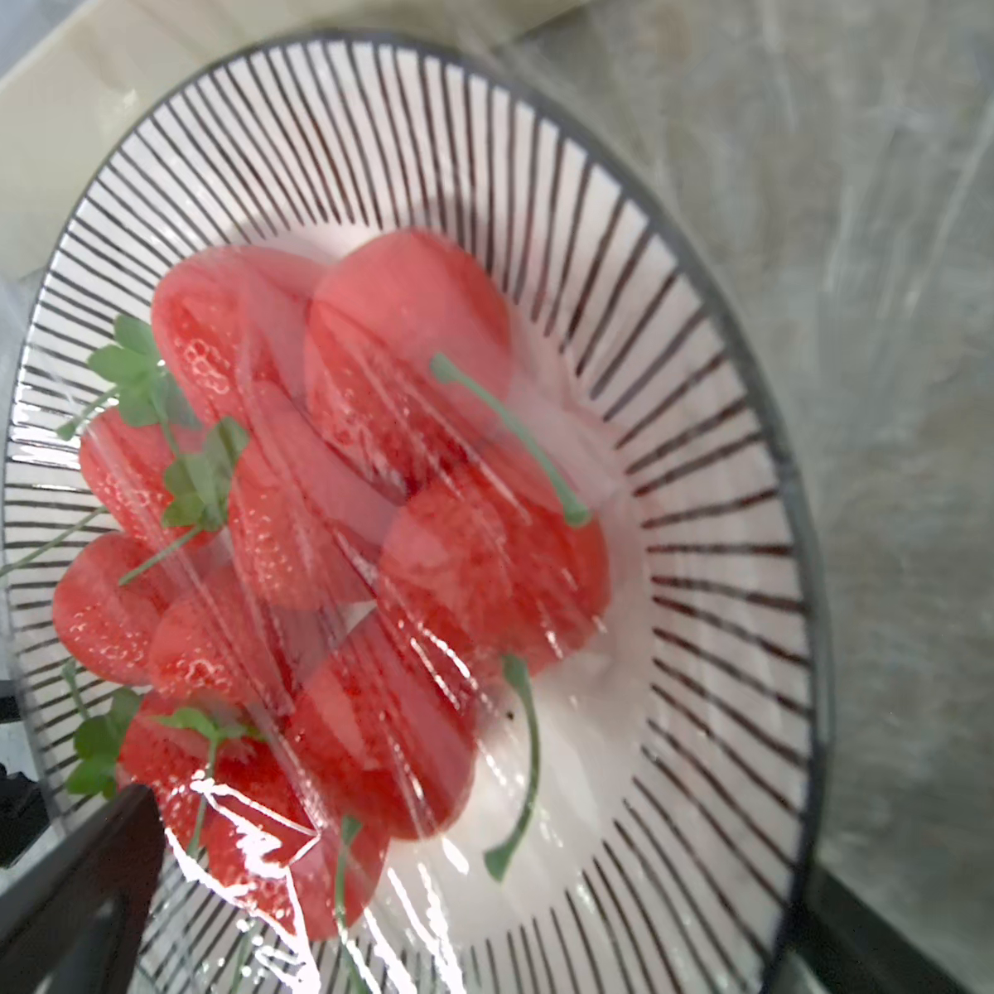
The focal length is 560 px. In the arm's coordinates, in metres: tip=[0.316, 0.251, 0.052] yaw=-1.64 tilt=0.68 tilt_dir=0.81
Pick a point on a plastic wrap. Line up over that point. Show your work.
Plastic wrap: at (948, 191)
Where the gripper would land: (474, 782)
Gap right in the image: about 0.068 m
Gap up in the image: about 0.097 m
Image right, in the arm's axes = (cos(yaw), sin(yaw)) = (cos(-1.64), sin(-1.64)) = (-0.069, -0.998)
Image up, in the arm's axes = (-sin(yaw), cos(yaw)) = (0.998, -0.069)
Move = gap right * image right + gap up * image up = 0.068 * (-0.069, -0.998) + 0.097 * (0.998, -0.069) = (0.092, -0.075) m
Target = tip + move = (0.316, 0.251) + (0.092, -0.075) = (0.408, 0.176) m
Length of the move = sqrt(0.092^2 + (-0.075)^2) = 0.119 m
Lined up already (within 0.02 m)? 0.119 >= 0.02, so no
